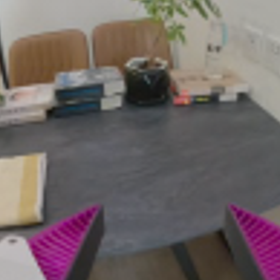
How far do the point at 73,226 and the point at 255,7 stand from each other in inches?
30.29

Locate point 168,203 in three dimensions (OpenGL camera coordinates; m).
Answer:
(0.051, -0.118, -0.455)

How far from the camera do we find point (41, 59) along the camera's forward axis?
3.644 ft

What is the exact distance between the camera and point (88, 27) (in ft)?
5.25

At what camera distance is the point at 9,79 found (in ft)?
3.62

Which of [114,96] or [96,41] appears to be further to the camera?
[96,41]

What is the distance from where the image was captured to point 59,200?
467 mm

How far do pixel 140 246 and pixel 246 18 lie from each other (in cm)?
72.2

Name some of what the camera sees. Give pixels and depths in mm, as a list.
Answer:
- grey table [168, 162]: 545 mm
- table leg [194, 278]: 899 mm

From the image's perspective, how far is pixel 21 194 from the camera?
45.4cm

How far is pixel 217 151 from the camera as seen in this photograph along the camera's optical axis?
56.9cm

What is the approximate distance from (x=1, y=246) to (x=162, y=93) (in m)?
0.69

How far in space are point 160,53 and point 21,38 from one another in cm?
73.5

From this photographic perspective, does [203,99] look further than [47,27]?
No

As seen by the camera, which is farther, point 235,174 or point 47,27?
point 47,27

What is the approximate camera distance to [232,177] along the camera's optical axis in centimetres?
49.7

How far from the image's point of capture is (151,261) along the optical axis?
1.10 metres

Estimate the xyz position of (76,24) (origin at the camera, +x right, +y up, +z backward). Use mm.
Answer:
(-451, 777, -1570)
